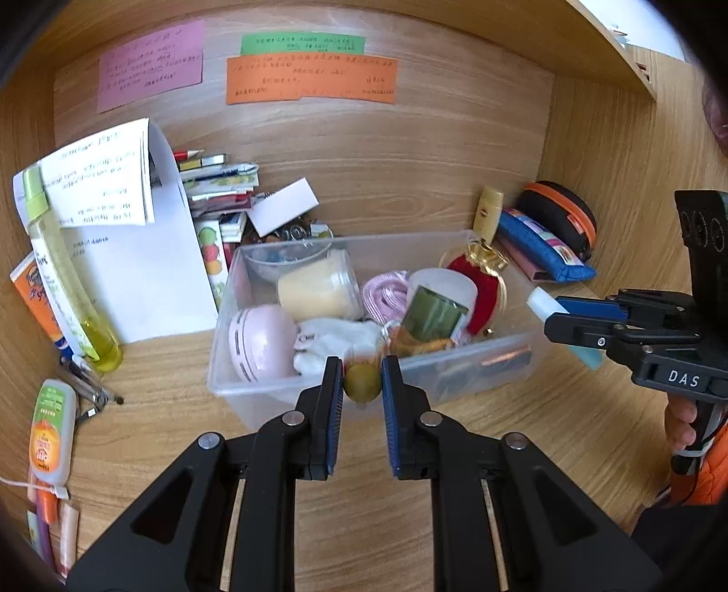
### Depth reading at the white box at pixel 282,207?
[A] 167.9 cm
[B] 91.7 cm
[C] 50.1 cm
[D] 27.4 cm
D

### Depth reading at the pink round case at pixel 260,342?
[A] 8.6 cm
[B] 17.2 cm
B

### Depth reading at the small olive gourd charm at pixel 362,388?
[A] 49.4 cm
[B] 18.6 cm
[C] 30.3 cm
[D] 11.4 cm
D

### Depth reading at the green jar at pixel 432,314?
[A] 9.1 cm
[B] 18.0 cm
B

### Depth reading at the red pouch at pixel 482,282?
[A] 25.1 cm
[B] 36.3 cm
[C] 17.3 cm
A

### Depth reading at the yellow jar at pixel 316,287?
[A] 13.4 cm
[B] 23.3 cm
B

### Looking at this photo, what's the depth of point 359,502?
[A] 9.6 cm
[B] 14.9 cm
B

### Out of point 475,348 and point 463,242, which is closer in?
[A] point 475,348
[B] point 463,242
A

